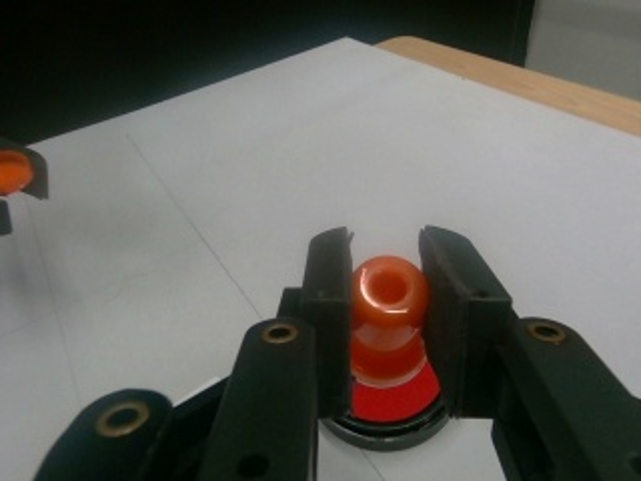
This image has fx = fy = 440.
- Tell me by how much point (43,137) is farther from the camera than point (463,441).
A: 30 cm
B: 16 cm
- A: 30 cm
- Which object has the greater depth, point (631,187) or point (563,33)?
A: point (563,33)
B: point (631,187)
- A: point (563,33)
- If I'm looking through this camera, how far away is point (493,121)?
A: 35 cm
B: 16 cm
- A: 35 cm
- Which is further into the scene, point (575,21) or point (633,115)?
A: point (575,21)
B: point (633,115)
- A: point (575,21)
